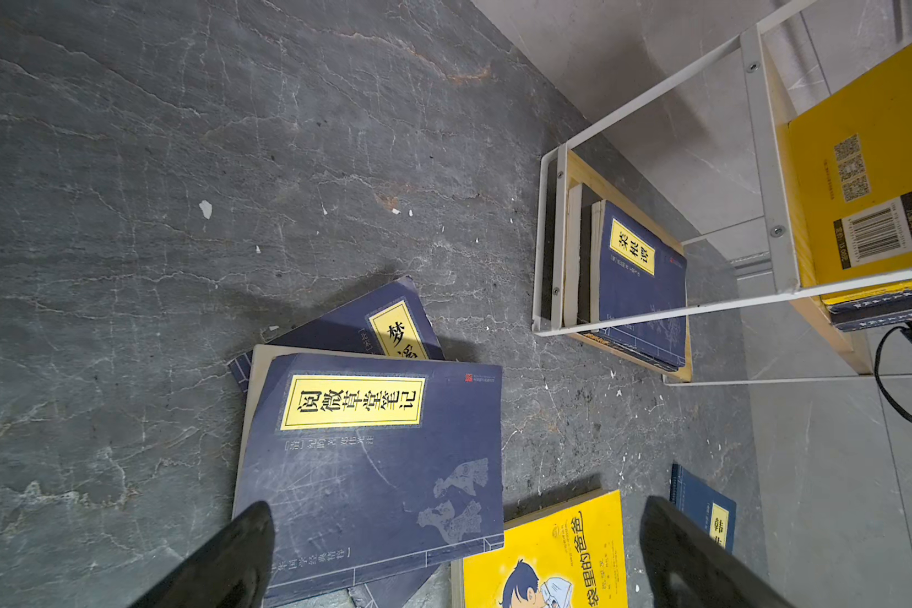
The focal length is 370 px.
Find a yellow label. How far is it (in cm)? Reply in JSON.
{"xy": [340, 400], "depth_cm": 22.4}
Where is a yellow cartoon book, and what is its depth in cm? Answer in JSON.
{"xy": [538, 595], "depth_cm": 31.2}
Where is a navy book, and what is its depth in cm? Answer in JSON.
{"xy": [373, 450], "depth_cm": 24.2}
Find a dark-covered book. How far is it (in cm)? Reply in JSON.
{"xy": [380, 324], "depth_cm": 26.7}
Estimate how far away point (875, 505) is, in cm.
63.9
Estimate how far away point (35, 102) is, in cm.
18.3
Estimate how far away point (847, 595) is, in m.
0.637
